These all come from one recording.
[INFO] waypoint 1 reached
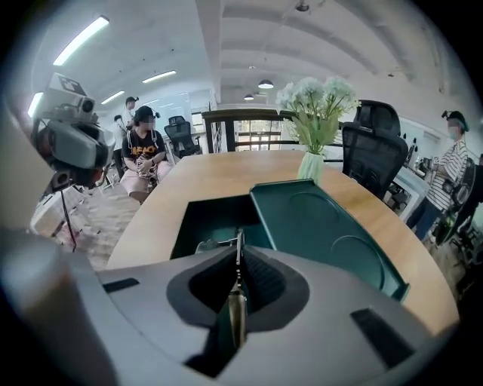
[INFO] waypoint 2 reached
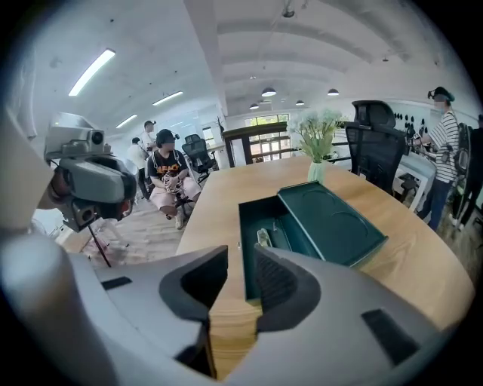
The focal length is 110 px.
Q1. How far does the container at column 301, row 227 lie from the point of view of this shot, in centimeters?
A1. 20

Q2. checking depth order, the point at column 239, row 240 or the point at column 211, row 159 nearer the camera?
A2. point at column 239, row 240

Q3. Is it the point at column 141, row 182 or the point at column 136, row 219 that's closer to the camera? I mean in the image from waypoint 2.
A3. point at column 136, row 219

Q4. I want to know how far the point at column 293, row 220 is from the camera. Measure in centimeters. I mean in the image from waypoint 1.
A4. 15

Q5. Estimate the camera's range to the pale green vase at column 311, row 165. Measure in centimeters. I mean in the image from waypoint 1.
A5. 22

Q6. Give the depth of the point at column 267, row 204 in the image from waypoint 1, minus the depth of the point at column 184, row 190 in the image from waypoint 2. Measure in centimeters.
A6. -111

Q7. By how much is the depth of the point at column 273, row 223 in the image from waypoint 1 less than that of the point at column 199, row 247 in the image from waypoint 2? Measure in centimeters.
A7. 14

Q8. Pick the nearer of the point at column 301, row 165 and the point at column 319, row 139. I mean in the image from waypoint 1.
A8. point at column 319, row 139

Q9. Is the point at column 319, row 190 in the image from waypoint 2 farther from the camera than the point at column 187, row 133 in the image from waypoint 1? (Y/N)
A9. N

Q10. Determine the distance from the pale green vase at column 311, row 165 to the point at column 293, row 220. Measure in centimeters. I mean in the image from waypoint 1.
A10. 14

